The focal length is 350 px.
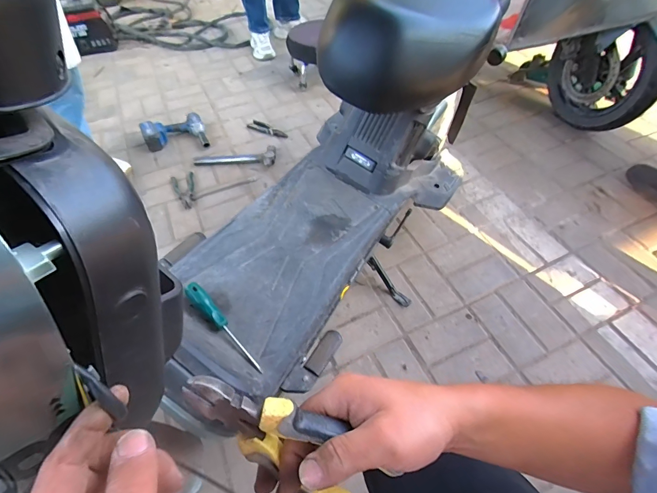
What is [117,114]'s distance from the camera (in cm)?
157.4

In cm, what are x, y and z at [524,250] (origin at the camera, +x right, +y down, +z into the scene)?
(58.6, 1.3, 103.1)

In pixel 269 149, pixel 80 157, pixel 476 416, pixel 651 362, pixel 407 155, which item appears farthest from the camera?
pixel 269 149

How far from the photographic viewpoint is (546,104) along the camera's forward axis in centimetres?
140.7

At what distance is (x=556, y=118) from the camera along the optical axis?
1.339m

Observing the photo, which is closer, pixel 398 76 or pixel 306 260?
pixel 398 76

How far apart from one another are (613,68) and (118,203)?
147.2 centimetres

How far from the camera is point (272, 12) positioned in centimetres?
181.9

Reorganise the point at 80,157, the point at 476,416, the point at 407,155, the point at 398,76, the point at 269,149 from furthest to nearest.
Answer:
the point at 269,149 → the point at 407,155 → the point at 398,76 → the point at 476,416 → the point at 80,157

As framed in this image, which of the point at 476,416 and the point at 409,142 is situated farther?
the point at 409,142

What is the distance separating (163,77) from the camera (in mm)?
1654

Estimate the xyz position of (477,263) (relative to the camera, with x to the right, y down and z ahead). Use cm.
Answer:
(43.9, 4.9, 101.9)

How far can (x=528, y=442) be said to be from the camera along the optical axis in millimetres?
272

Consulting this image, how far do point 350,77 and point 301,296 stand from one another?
37.2 centimetres

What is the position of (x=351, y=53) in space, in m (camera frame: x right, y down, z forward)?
(0.032, -0.271, 0.484)

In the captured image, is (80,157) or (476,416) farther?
(476,416)

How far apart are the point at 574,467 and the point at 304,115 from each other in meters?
1.444

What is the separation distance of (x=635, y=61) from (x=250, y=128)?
1.327 m

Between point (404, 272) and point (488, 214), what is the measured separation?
0.366 meters

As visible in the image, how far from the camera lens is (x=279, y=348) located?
57.8cm

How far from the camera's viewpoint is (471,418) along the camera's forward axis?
24.3 centimetres

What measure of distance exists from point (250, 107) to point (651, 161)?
148.8 cm

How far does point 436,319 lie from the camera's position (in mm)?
923
